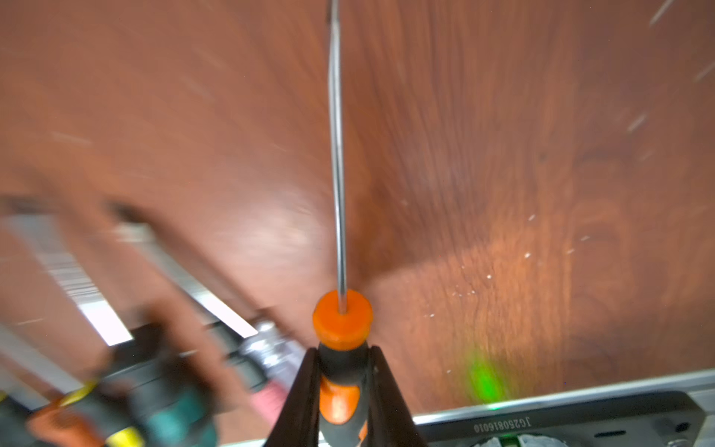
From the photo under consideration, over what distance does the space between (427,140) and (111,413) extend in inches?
9.72

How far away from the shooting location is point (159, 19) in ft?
0.243

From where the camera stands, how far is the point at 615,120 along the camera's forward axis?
8.0 centimetres

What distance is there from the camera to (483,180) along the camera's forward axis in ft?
0.301

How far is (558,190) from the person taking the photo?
0.092 m

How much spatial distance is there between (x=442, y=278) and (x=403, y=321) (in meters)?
0.032

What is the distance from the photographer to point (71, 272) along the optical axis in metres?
0.125

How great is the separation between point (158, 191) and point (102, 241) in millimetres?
43

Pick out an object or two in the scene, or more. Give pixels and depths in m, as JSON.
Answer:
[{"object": "orange screwdriver", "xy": [342, 319], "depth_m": 0.075}]

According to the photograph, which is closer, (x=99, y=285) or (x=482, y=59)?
(x=482, y=59)

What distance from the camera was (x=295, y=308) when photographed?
129 millimetres

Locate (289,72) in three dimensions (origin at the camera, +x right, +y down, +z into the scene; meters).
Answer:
(-0.017, -0.043, 0.079)

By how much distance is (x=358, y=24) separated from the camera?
72 millimetres

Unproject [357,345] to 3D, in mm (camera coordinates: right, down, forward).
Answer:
(4, 35, 74)

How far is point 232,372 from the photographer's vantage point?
0.160 metres

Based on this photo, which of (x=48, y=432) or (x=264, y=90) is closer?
(x=264, y=90)

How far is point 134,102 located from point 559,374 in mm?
234

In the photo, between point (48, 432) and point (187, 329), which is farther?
point (48, 432)
